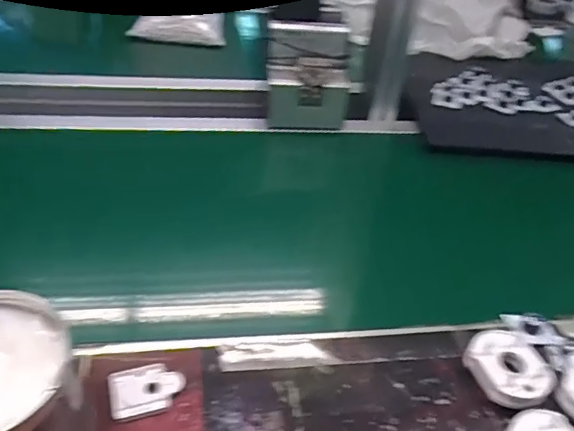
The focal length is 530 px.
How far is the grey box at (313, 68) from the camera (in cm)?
83.4
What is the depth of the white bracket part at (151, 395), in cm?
45.8
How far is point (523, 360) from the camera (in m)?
0.477
